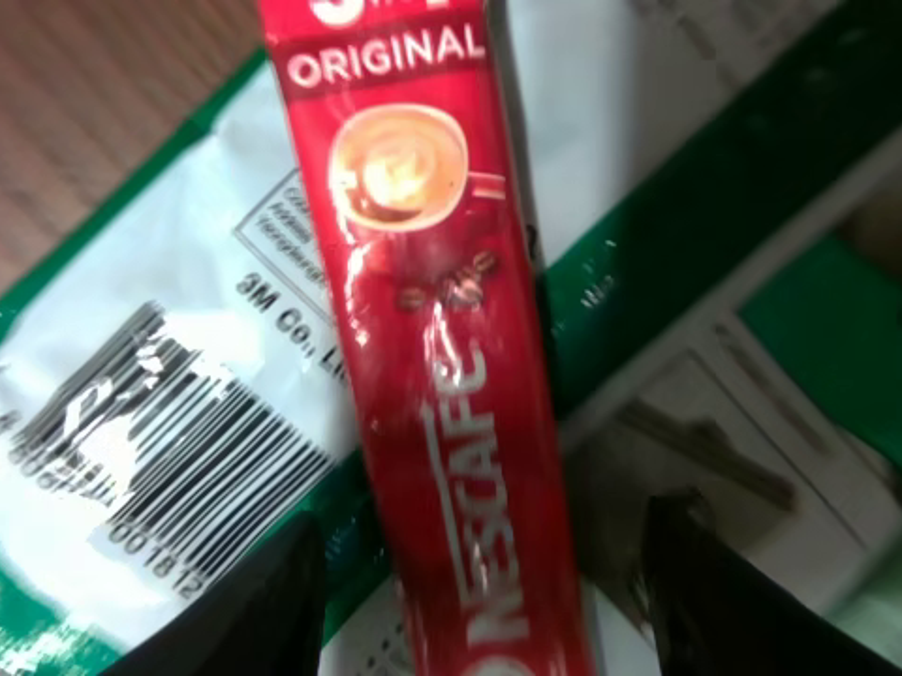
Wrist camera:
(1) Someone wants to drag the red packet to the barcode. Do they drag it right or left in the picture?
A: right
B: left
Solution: B: left
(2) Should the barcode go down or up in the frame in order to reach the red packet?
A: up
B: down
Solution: A: up
